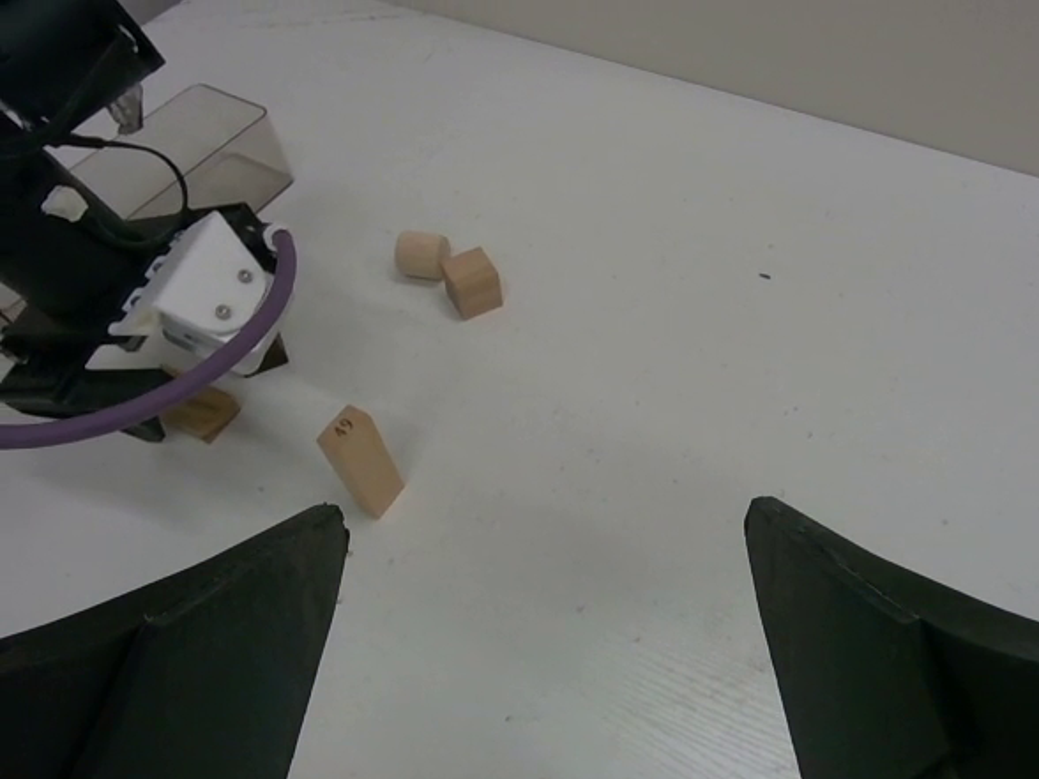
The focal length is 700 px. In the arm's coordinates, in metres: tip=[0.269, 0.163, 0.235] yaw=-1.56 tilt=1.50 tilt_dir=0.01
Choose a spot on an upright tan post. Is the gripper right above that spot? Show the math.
Upright tan post: pixel (361, 461)
Spot straight below the gripper: (576, 737)
Error right in the image: about -0.104 m
Error up in the image: about 0.118 m
Image right, in the arm's axes = (cos(yaw), sin(yaw)) = (cos(-1.56), sin(-1.56)) = (0.011, -1.000)
Image up, in the arm's axes = (-sin(yaw), cos(yaw)) = (1.000, 0.011)
Move = error right * image right + error up * image up = -0.104 * (0.011, -1.000) + 0.118 * (1.000, 0.011) = (0.117, 0.105) m
Target = tip + move = (0.269, 0.163) + (0.117, 0.105) = (0.386, 0.268) m
Distance to move = sqrt(0.117^2 + 0.105^2) = 0.157 m
Lined up (within 0.02 m)? 0.157 >= 0.02, so no
